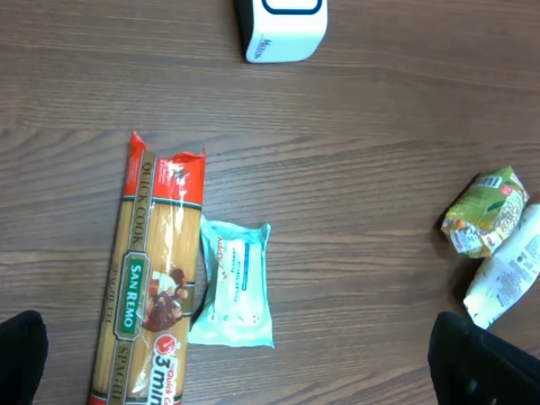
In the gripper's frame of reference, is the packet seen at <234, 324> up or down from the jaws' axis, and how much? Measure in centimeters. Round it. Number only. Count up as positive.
-19
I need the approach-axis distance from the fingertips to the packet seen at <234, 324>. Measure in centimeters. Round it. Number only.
20
